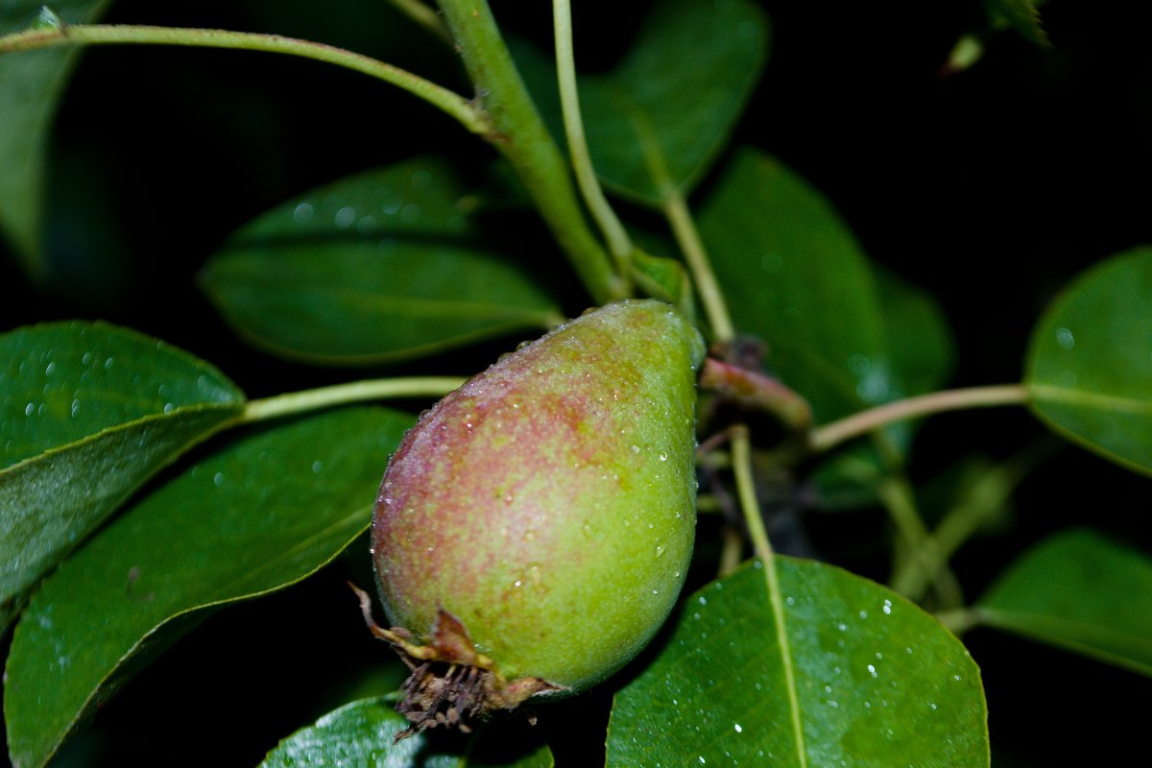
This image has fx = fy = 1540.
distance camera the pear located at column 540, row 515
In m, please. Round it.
0.15 m
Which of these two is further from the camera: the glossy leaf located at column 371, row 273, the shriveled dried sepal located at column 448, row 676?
the glossy leaf
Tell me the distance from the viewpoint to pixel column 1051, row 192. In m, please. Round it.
0.27 m
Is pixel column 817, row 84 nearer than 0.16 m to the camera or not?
no
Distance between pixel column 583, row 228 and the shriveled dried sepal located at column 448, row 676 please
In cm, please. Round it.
6 cm
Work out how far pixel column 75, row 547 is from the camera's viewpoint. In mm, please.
183 mm
